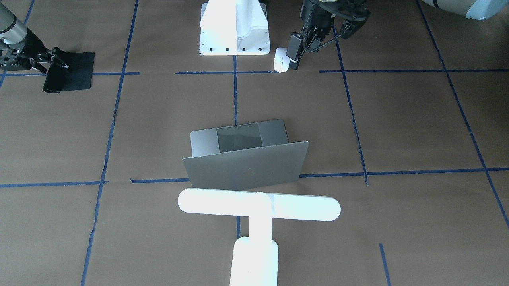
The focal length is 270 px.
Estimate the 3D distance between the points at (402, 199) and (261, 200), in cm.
58.0
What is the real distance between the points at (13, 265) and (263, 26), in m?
1.077
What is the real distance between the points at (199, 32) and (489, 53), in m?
1.154
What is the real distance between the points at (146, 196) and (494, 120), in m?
1.193
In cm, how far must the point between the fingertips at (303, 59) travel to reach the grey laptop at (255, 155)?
27.5
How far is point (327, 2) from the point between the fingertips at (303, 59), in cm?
17.1
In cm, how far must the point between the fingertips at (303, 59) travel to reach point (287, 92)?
27.8
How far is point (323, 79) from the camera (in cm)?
100.7
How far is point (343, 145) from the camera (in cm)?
89.1
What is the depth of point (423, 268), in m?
0.753
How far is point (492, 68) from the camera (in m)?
1.065
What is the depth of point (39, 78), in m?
0.955
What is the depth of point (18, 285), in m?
0.697
